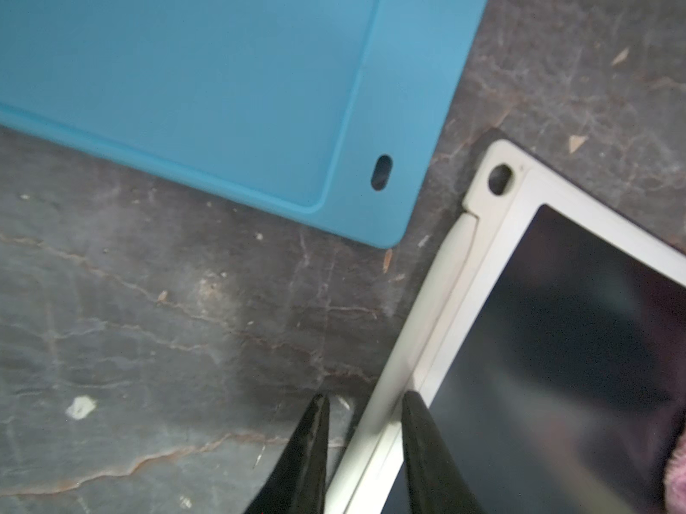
Prompt: Estimate, in the real 3D scene, the distance from the point at (70,183) to the point at (420,410). Give it in m.
Response: 0.106

Prompt: From the camera, how far is the point at (420,410)? Give it in m.
Response: 0.084

Prompt: Which is closer to the camera if you compare the point at (564,486) and the point at (555,323)?
Response: point at (555,323)

